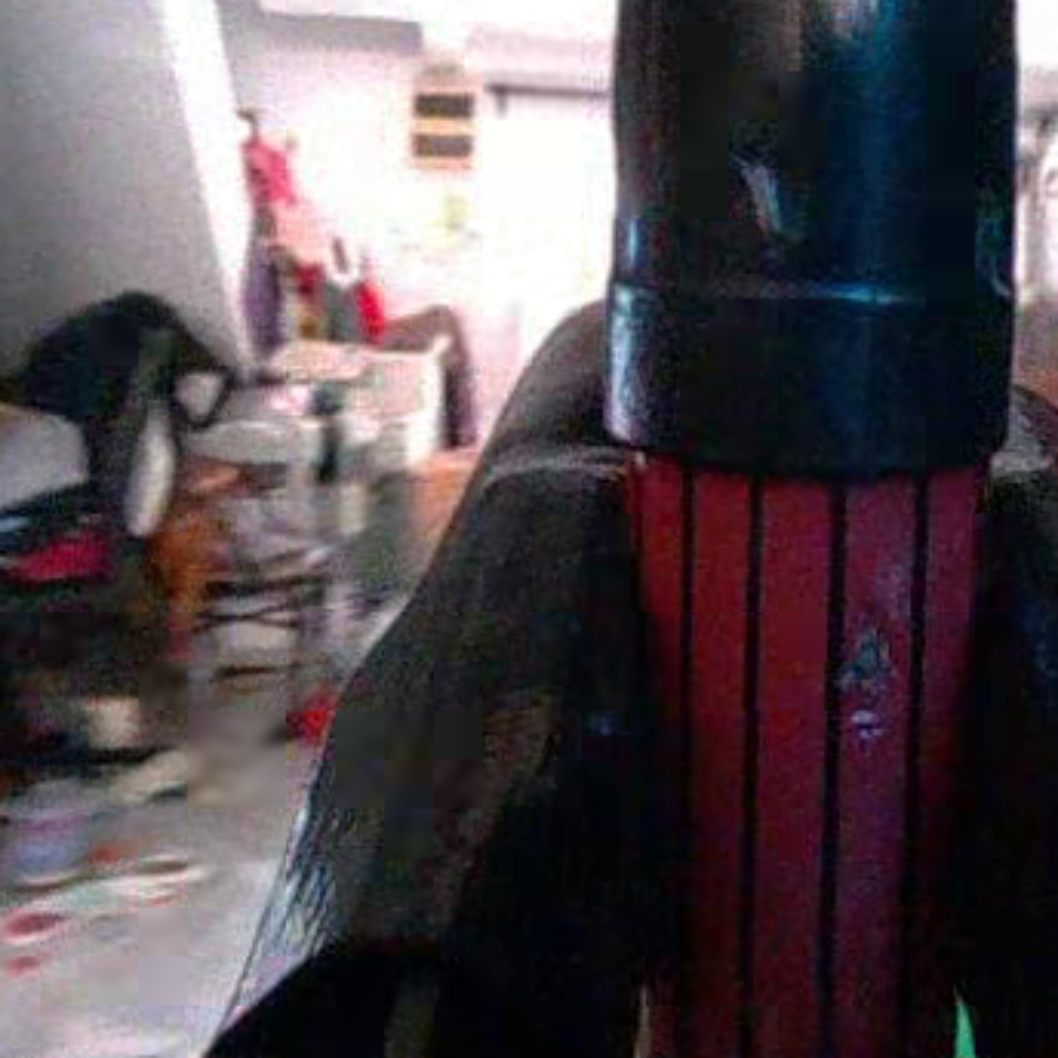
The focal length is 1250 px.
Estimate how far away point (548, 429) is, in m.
0.078
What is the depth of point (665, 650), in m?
0.067
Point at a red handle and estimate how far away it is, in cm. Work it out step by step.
Pixel: (813, 604)
Edge pixels: (672, 782), (951, 782)
Span in the image = 951 - 672 = 279 px
Physical span: about 1.5 cm
Distance from the camera = focal length * physical span / span in the image = 1250 * 1.5 / 279 = 6.7 cm
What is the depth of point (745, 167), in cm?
6.2
